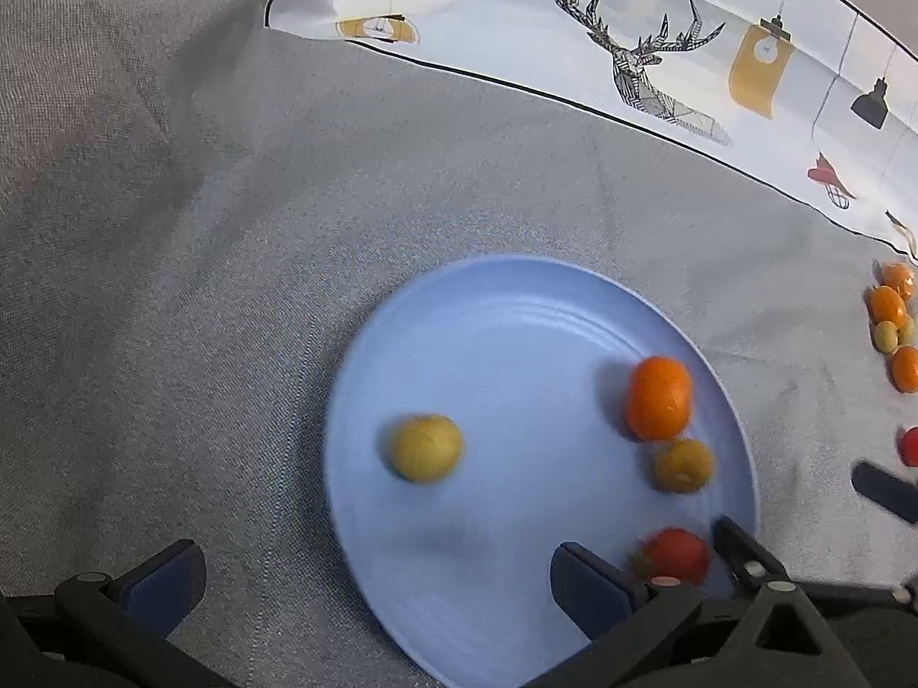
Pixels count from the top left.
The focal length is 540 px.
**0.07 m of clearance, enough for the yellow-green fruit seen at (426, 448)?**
yes

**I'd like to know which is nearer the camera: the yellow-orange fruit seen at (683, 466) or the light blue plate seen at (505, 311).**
the yellow-orange fruit

